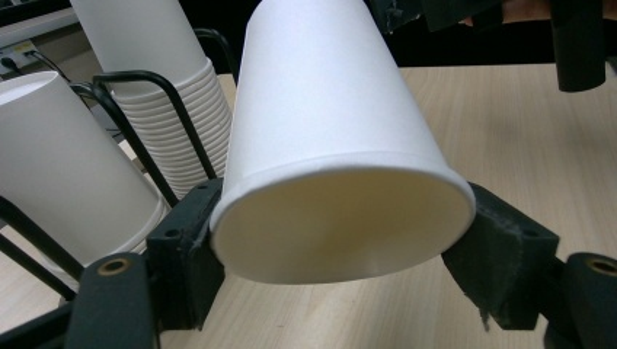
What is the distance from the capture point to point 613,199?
8.25 inches

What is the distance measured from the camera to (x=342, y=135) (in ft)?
0.178

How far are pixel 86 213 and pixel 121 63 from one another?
9.7 centimetres

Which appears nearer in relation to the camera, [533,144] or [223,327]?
[223,327]

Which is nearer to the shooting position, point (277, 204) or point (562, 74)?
point (277, 204)

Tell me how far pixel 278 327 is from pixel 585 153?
0.266 meters

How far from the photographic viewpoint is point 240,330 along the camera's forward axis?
0.613 ft

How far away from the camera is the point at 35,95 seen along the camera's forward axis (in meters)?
0.141

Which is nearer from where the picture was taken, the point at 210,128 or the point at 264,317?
the point at 264,317

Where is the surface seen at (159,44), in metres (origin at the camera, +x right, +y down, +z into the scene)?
(-0.095, -0.083, 0.200)

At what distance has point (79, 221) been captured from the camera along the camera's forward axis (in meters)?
0.161

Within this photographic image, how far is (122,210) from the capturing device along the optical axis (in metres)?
0.177

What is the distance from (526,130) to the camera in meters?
0.282

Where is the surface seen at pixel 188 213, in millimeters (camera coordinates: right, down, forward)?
(-28, 9, 73)

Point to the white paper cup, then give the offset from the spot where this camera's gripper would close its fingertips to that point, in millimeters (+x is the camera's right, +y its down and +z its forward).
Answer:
(328, 146), offset (-6, -12, -61)

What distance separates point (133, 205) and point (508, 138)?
0.298m

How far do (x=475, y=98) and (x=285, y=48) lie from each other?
0.327 m

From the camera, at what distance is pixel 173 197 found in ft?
0.675
